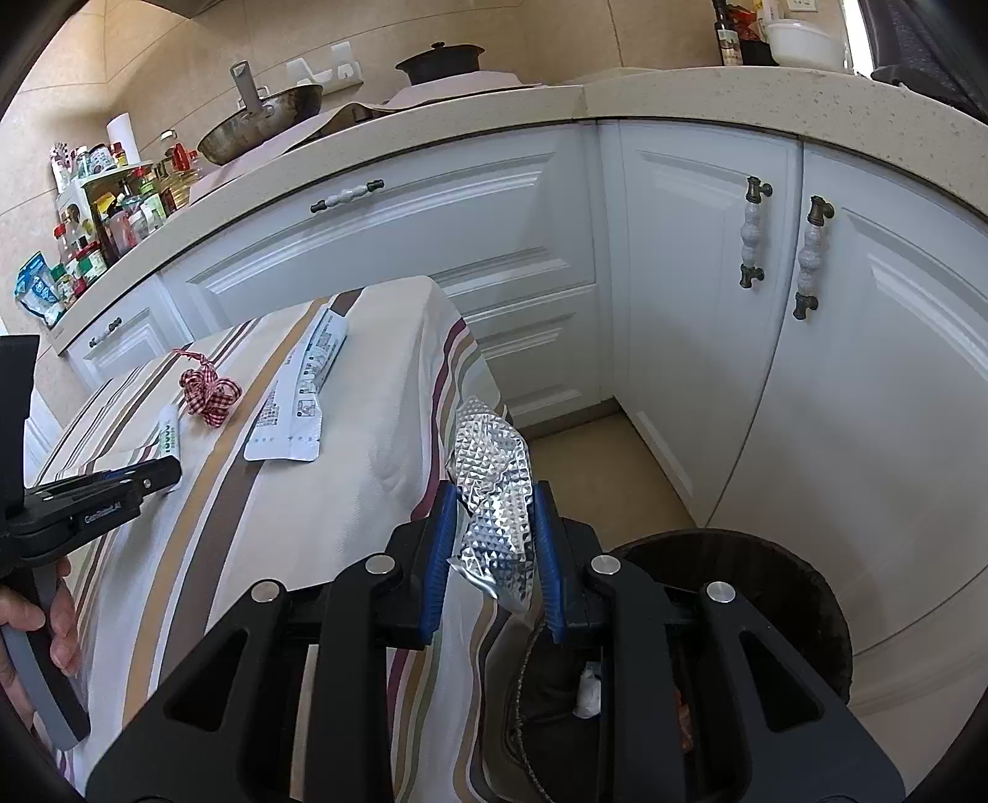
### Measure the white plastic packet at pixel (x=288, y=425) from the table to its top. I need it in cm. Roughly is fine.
3 centimeters

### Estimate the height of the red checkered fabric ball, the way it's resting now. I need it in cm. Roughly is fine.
3 centimeters

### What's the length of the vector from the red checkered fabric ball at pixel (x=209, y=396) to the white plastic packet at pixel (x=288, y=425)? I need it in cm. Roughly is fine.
9 centimeters

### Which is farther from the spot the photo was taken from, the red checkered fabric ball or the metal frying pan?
The metal frying pan

